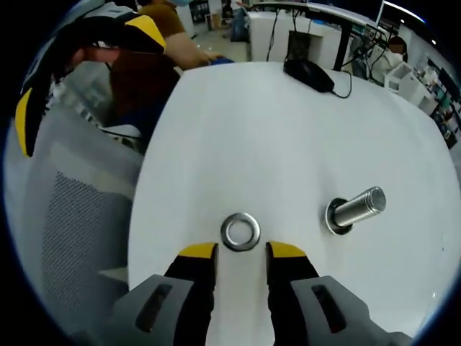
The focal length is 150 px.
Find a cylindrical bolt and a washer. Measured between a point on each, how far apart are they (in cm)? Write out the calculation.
Cylindrical bolt: pixel (351, 215), depth ≈ 9.0 cm
Washer: pixel (245, 218), depth ≈ 13.8 cm
Gap in the image plane ≈ 7.9 cm
Depth gap = 13.8 − 9.0 = 4.8 cm
Distance = √(gap in the image plane² + depth gap²) = √(7.9² + 4.8²) = 9.2 cm
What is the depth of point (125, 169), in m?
0.181
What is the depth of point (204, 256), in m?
0.083
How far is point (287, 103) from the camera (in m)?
0.203
